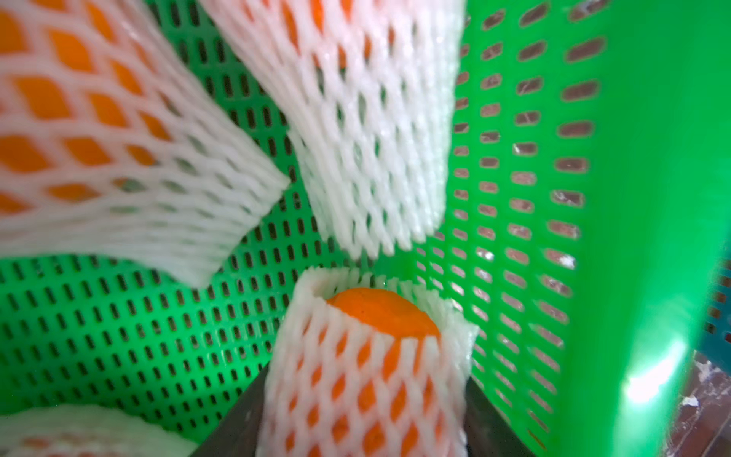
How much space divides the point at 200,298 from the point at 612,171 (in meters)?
0.156

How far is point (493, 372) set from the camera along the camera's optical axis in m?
0.092

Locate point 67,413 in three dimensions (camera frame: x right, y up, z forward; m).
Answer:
(-0.124, -0.073, 0.107)

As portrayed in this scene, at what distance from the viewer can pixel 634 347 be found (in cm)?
5.5

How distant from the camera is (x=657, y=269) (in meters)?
0.050

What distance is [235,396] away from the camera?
139mm

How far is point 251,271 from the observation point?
4.92 inches

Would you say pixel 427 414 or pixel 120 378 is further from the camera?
pixel 120 378

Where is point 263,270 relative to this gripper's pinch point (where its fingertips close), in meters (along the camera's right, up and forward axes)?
(-0.049, 0.031, 0.031)

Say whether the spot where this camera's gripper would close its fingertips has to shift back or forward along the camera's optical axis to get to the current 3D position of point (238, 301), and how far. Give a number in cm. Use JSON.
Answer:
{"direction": "forward", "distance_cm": 3.2}

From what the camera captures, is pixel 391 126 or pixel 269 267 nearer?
pixel 391 126

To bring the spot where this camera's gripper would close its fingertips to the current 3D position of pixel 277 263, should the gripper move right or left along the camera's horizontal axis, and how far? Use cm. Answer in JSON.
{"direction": "left", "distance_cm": 4.3}

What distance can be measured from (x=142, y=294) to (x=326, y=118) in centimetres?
12.0

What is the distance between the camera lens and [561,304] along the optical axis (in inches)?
2.56

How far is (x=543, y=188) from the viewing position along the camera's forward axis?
0.210 ft

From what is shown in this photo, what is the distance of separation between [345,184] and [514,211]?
0.158 feet

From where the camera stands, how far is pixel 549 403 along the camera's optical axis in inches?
2.86

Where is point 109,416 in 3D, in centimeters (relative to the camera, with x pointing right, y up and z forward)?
(-11.4, -7.9, 11.4)

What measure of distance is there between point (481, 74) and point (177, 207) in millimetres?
94

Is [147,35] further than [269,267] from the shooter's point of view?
No

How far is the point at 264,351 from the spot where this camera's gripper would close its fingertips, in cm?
6.8

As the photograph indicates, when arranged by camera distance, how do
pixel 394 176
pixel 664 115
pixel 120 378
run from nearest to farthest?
pixel 664 115 < pixel 394 176 < pixel 120 378

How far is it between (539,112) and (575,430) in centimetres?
7.7

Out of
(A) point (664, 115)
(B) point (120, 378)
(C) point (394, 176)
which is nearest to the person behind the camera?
(A) point (664, 115)

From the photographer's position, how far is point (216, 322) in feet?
0.417

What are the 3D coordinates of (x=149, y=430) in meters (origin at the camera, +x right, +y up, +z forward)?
(-0.099, -0.088, 0.118)
